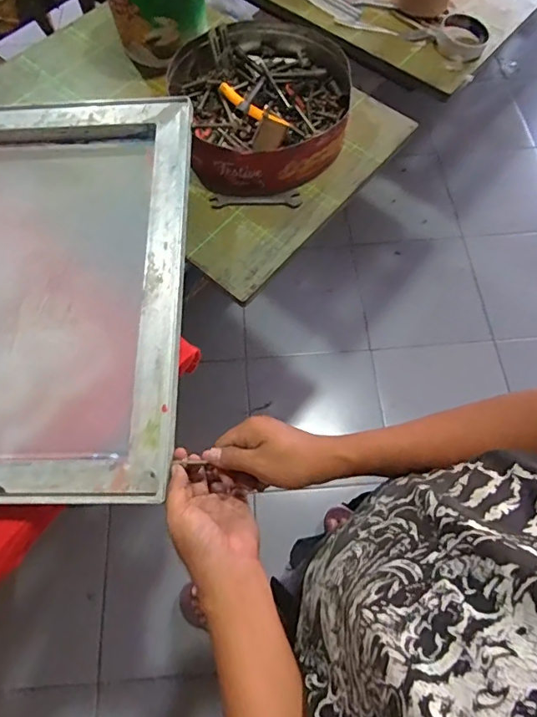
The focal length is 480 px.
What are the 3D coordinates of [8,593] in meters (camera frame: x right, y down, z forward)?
(-0.648, 0.576, 1.280)

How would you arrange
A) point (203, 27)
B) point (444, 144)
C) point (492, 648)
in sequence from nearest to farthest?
point (492, 648) < point (203, 27) < point (444, 144)

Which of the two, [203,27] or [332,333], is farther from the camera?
[332,333]

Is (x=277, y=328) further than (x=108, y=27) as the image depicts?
Yes

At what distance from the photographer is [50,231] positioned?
568 mm

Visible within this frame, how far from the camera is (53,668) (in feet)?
4.126

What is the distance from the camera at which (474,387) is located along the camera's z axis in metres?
1.524

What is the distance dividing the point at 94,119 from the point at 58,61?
0.280 metres

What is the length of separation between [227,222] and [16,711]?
1.283m

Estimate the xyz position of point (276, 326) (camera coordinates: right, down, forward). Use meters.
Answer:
(0.023, -0.108, 1.512)

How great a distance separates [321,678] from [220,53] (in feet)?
2.475

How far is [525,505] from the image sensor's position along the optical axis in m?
0.310

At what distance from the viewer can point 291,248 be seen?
2.008 feet

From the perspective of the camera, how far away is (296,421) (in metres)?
1.496

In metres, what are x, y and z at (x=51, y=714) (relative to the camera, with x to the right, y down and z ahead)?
(-0.507, 0.819, 1.232)

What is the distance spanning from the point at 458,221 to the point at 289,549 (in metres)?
1.260

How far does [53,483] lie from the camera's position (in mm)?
480

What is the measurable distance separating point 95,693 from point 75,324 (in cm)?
109.2

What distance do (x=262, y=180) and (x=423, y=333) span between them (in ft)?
3.499

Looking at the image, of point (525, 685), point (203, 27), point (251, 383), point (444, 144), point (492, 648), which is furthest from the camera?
point (444, 144)

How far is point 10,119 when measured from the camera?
58.1 cm

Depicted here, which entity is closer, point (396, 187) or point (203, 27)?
point (203, 27)

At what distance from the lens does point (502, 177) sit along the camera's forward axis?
1.770 metres
